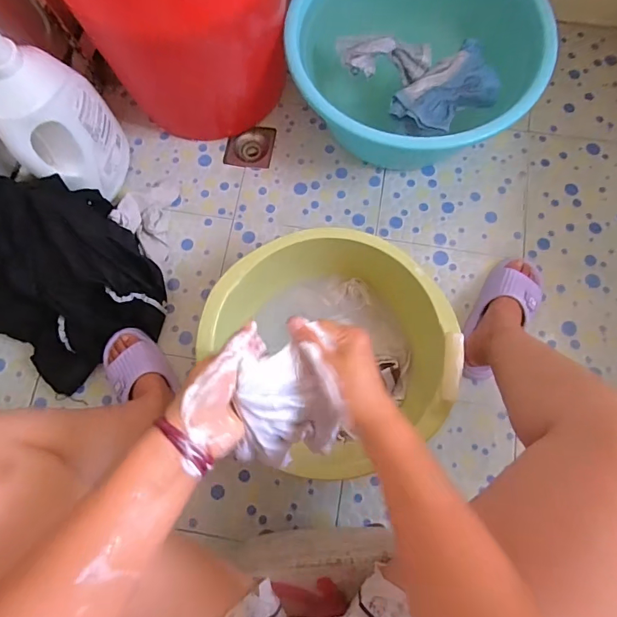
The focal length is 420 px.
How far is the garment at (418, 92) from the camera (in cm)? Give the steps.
Endpoints: (349, 70), (497, 75)
Actual size ~ 27.0 cm
Size in pixels = sqrt((497 - 349)**2 + (75 - 70)**2) = 148 px
Distance = focal length * actual size / size in pixels = 420 * 27.0 / 148 = 76.6 cm
